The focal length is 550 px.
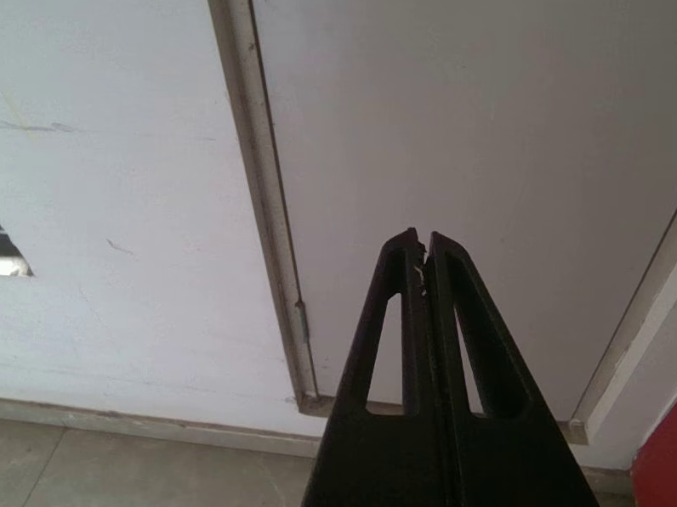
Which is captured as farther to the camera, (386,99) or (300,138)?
(300,138)

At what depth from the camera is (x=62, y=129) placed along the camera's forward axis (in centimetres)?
69.4

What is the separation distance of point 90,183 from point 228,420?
63.7cm

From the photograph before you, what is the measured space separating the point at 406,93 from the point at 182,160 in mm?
286

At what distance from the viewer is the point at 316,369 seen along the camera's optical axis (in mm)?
1054

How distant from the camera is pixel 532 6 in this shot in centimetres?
52.5

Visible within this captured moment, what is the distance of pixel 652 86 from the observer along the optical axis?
558mm

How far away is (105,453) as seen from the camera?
127.1 centimetres

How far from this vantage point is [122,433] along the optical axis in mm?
1294

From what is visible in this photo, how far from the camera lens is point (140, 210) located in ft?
2.533

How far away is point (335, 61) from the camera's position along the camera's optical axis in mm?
601

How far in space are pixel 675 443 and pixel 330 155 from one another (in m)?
0.713

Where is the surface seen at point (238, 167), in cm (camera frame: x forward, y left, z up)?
(69.0, 12.2, 10.6)

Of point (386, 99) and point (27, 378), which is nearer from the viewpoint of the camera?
point (386, 99)

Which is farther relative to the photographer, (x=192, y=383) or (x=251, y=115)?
(x=192, y=383)

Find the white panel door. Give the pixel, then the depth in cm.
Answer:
(508, 132), 62.4 cm

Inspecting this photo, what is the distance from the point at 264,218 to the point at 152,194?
14.7 centimetres

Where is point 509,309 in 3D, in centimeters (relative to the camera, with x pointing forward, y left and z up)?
(83.6, -26.2, -8.5)
